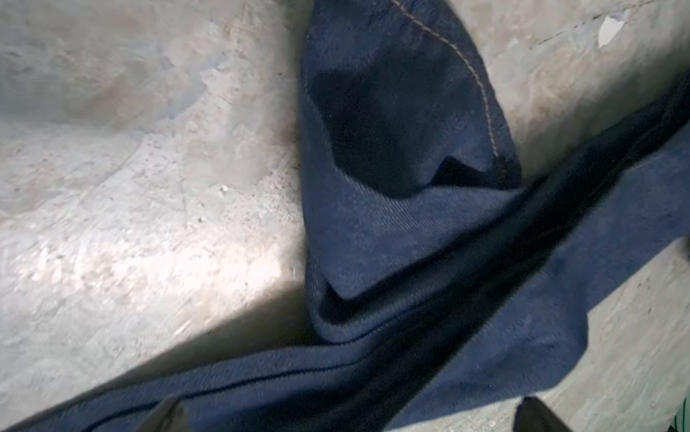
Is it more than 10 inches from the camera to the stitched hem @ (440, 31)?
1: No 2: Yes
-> 1
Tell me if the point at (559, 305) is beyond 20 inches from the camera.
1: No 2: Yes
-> 1
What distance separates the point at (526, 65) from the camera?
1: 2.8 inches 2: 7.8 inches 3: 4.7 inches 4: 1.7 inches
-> 2
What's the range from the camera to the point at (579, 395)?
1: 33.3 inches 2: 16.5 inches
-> 2
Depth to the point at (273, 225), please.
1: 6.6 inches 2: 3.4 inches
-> 1
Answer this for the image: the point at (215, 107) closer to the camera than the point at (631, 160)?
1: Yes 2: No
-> 1
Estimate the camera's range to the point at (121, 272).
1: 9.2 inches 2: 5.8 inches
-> 2
